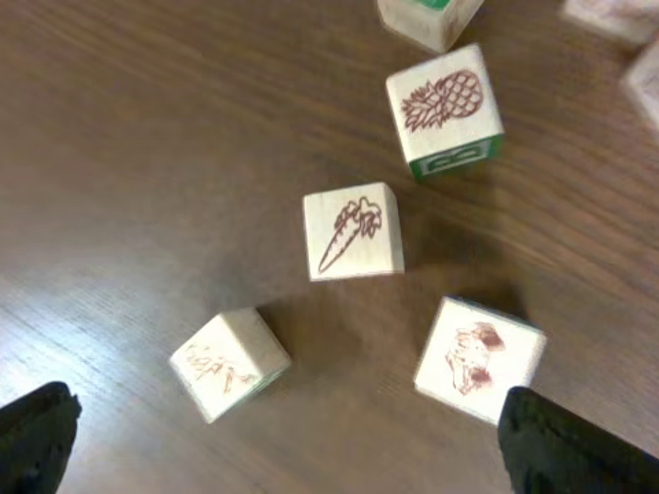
**Question:** Is the spot at 327,371 more than 8.9 cm from where the picture was taken?
**Answer:** Yes.

**Question:** Depth to the spot at 440,92, please. (in cm) Roughly is fine. Just the number.
**Answer:** 15

**Question:** Depth to the spot at 58,424, please. (in cm) Roughly is fine. Just the number.
**Answer:** 8

**Question:** I want the one farther from the camera, the spot at 253,313 or the spot at 475,386.
**Answer:** spot at 253,313

**Question:** Give me the depth of the spot at 606,103. (in cm) Roughly is fine. Just the number.
**Answer:** 16

**Question:** What is the depth value of the spot at 387,358? (in cm) Roughly is fine. Just the number.
**Answer:** 18

